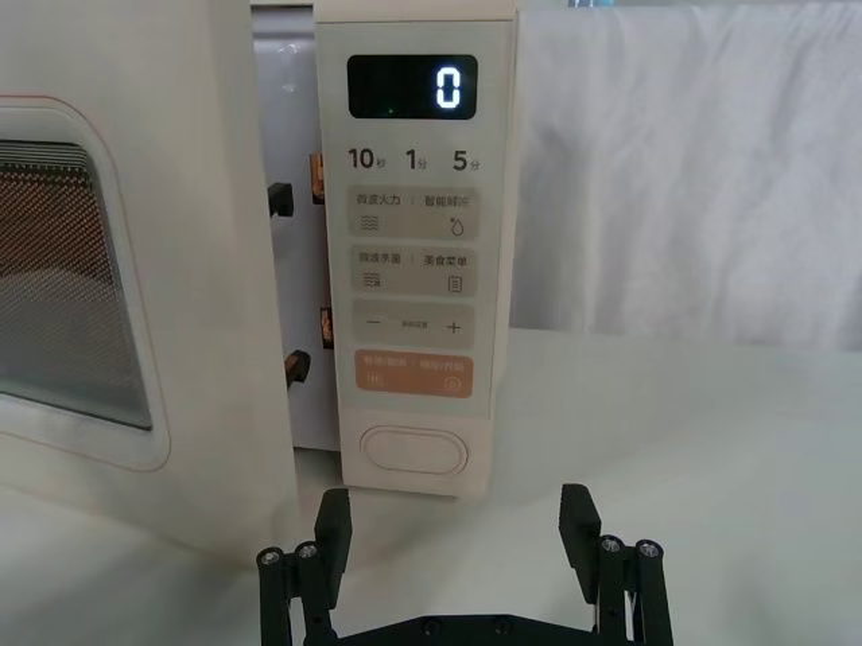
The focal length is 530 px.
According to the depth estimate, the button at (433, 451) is 27.9 cm from the camera.
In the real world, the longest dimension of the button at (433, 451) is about 5.7 cm.
